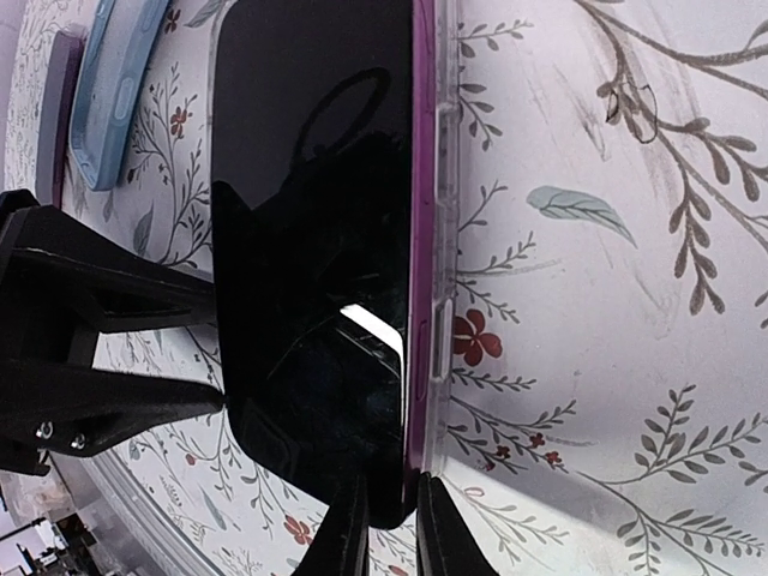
To protect a centred gripper from the case seen at (126, 27), on which side should a bumper pad go, left or right?
Left.
Turning the image 90 degrees clockwise, in which half would the case seen at (126, 27) land, bottom or top?
Top.
